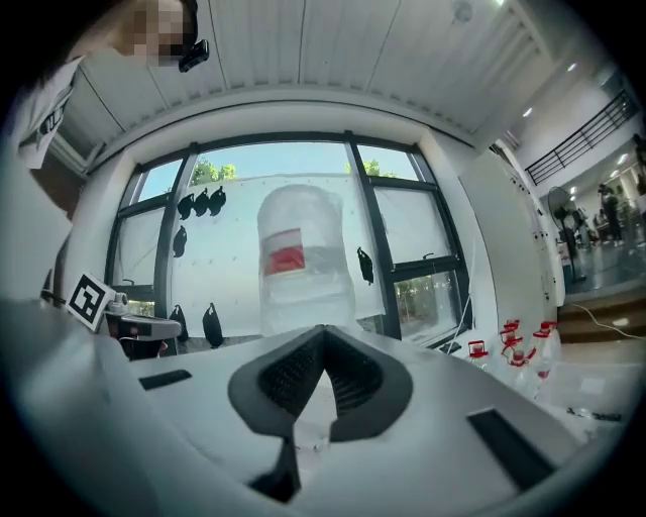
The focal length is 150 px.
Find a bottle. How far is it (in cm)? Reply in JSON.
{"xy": [300, 266], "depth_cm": 33.8}
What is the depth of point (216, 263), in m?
0.990
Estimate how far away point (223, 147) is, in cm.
127.7
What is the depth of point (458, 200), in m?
1.186
